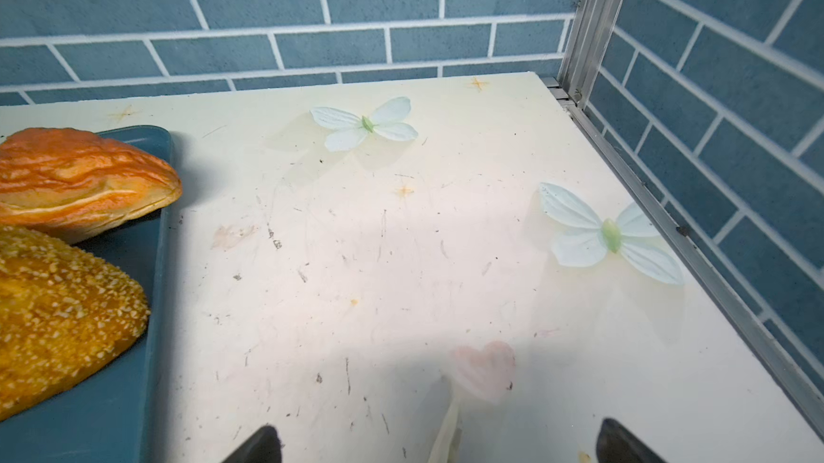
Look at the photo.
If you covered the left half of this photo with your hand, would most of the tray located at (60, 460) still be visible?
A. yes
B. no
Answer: B
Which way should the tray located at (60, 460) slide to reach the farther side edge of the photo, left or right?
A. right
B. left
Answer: A
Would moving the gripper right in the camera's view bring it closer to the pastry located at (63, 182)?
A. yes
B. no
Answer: B
